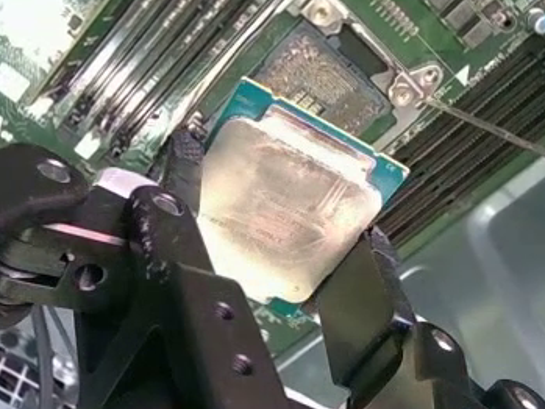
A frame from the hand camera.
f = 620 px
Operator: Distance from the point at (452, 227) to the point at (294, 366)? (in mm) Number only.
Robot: 105
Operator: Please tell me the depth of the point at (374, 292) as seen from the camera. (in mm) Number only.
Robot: 136
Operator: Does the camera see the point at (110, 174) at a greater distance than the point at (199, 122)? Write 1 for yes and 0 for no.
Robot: 0
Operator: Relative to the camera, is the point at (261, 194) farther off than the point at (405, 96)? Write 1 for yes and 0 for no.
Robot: 0
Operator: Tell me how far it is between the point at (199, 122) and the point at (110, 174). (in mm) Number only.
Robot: 132
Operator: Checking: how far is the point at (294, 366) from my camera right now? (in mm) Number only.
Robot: 316
